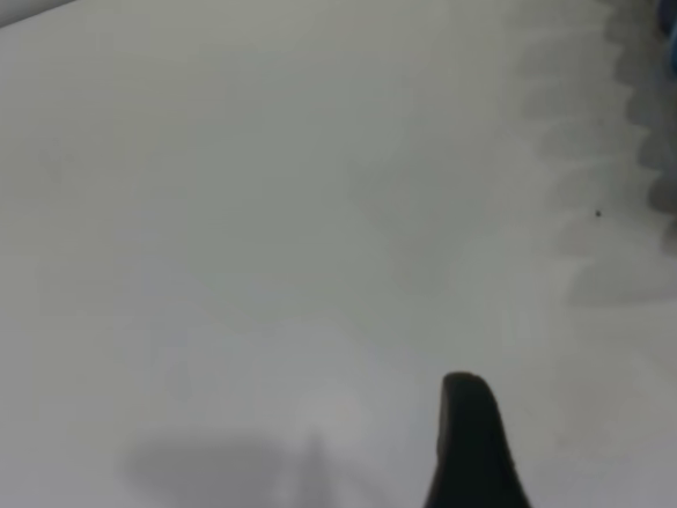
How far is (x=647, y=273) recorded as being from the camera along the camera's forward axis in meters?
0.561

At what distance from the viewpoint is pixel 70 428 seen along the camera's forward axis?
0.482 m

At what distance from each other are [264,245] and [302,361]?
0.298ft

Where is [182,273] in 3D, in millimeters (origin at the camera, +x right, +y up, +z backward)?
(-114, -14, -517)

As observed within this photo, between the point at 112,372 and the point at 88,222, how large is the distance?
110mm

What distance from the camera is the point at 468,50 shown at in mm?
593

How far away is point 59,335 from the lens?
0.496 metres

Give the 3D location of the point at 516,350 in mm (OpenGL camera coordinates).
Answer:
(134, -73, -534)

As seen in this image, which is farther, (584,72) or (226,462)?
(584,72)

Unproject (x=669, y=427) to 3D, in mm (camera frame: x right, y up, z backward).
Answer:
(248, -130, -533)

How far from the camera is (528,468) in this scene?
513 millimetres

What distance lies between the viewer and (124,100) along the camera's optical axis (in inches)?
21.50

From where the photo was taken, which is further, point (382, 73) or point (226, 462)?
point (382, 73)

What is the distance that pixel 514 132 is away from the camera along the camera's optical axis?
579 millimetres

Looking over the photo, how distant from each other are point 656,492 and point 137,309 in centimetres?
40.0

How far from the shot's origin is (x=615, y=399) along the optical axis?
20.97 inches

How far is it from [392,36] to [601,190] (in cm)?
21.1

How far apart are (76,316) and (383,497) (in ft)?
0.817

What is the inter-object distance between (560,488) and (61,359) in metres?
0.364

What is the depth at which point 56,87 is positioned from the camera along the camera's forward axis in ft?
1.779

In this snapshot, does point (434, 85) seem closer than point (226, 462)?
No
